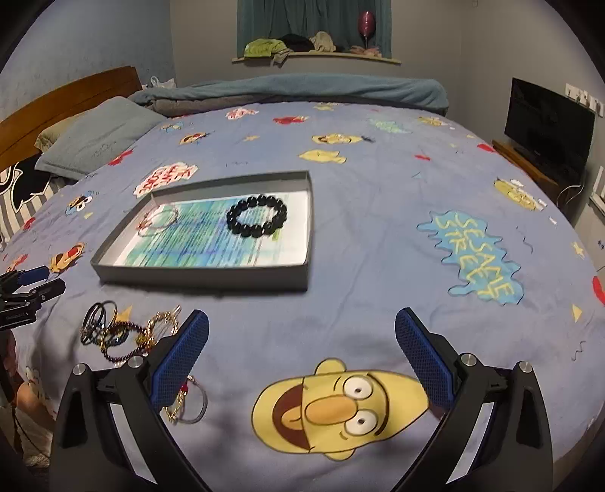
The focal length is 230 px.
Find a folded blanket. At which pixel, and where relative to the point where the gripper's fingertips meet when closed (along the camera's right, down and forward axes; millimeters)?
[303, 89], offset (16, -832, 844)

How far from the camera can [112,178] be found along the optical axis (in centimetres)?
50.2

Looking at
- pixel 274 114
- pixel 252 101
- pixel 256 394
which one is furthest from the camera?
pixel 252 101

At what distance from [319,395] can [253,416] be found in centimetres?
5.4

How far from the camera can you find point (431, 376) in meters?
0.066

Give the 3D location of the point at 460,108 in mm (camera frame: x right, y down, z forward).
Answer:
(1673, -1450, 1653)

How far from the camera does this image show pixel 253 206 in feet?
1.088

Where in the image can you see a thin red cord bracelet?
(158, 222)

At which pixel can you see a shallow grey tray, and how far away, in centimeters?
(204, 278), 20.8 centimeters

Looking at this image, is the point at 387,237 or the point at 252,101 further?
the point at 252,101

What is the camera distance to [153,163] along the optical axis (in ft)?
1.792

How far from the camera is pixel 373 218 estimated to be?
29.1 centimetres

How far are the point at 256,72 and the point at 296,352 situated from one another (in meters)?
2.427

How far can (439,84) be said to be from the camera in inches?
32.30

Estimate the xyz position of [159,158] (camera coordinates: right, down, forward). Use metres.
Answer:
(-0.424, -0.273, 0.575)

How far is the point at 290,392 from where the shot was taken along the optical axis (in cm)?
15.3

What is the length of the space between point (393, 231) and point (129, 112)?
136.7 centimetres

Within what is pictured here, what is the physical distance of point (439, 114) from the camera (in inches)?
35.51

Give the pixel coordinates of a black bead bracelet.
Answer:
(257, 215)

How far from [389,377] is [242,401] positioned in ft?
0.382

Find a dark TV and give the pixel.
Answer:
(548, 129)

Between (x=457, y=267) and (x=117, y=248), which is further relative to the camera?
(x=117, y=248)
